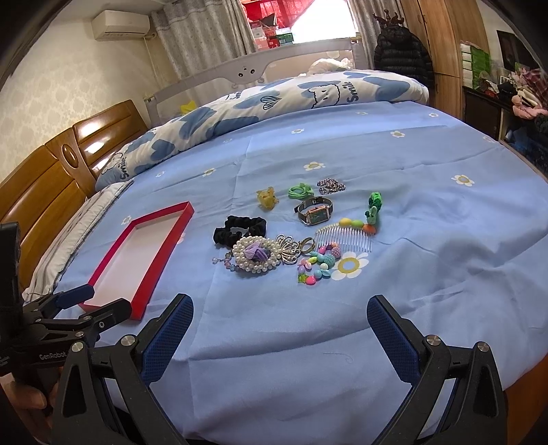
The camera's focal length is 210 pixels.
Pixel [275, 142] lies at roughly 64.0 cm from the camera.
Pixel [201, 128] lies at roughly 89.3 cm from the camera.
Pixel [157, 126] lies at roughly 153.1 cm from the camera.
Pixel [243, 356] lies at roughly 18.1 cm from the camera.
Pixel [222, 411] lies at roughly 13.9 cm from the camera.
